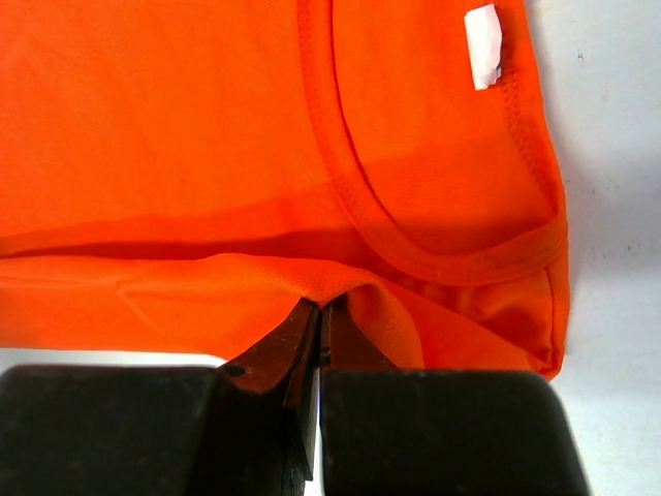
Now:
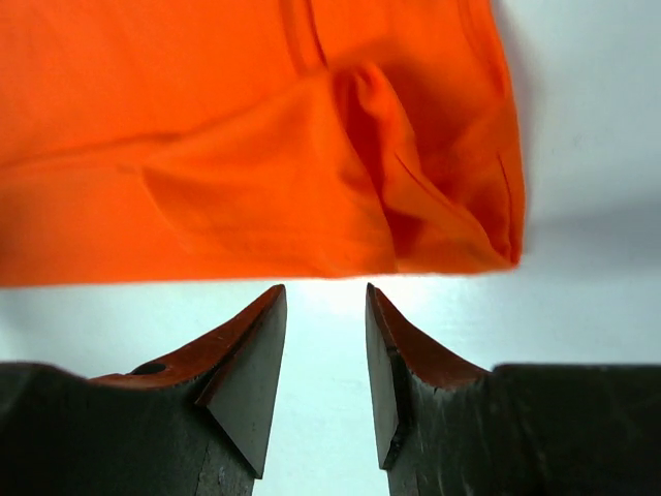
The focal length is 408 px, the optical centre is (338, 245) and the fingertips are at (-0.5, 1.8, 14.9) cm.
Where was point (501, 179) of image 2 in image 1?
[545, 287]
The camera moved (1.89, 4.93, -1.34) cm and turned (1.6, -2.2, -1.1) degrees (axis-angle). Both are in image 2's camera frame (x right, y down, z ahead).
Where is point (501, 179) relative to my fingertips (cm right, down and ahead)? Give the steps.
Same point in image 1: (545, 287)
Lens distortion: small
With the camera's turn undone = (545, 287) rotated by (-1.6, 2.2, 1.1) degrees = (565, 304)
Shift in y = 304 − 179 = 125 px
Pixels from centre = 304 − 245 = 59 px
Depth = (focal length × move down − pixels from centre × move ahead) / shift = (408 × 4.93 − 59 × (-1.34)) / 125 = (2011.44 − (-79.06)) / 125 = 2090.5 / 125 = 16.7 cm
Right of the camera = (x − centre x) × depth / focal length = (501 − 338) × 16.7 / 408 = 6.7 cm
Down from the camera = (y − centre y) × depth / focal length = (179 − 245) × 16.7 / 408 = -2.7 cm
From the fingertips = (right, down, depth) − fingertips = (6.7, -2.7, 16.7) − (-0.5, 1.8, 14.9) = (7.2, -4.5, 1.8) cm
Is that point where the fingertips would close? no
